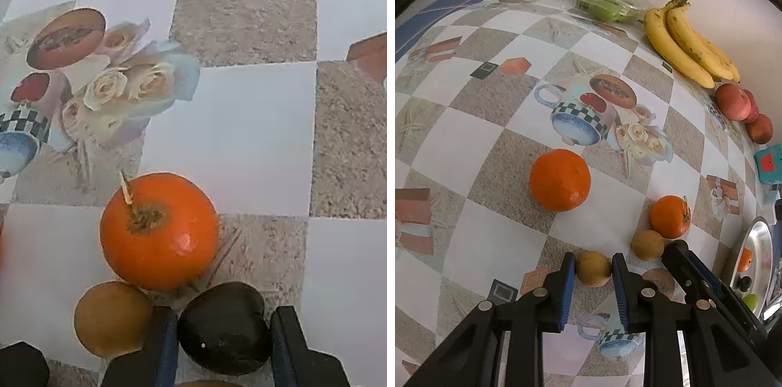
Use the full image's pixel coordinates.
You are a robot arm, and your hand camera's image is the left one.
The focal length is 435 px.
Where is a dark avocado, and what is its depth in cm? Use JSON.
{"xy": [224, 334], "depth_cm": 11.3}
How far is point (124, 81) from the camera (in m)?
0.18
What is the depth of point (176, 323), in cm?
11.6
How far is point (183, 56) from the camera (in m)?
0.17
